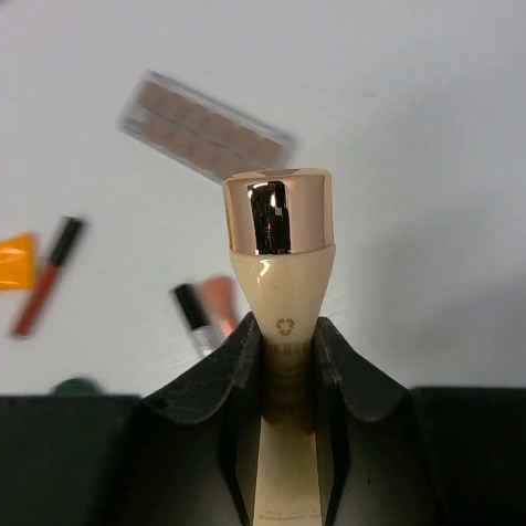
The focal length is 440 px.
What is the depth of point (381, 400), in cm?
7.4
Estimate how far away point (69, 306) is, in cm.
33.6
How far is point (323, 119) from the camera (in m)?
0.30
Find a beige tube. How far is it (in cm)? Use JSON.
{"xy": [277, 209], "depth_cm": 11.5}
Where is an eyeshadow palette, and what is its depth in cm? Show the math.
Location: (209, 137)
Edges: (191, 167), (221, 104)
Apparent span = √((221 - 191)² + (167 - 104)²) = 70 px
Real span ≈ 5.1 cm
Distance = focal length · real span / apparent span = 440 · 5.1 / 70 = 32.1 cm
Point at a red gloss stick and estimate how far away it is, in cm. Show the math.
Location: (50, 273)
Edges: (17, 336), (75, 219)
Apparent span = √((75 - 17)² + (336 - 219)²) = 131 px
Real span ≈ 10.4 cm
Distance = focal length · real span / apparent span = 440 · 10.4 / 131 = 34.9 cm
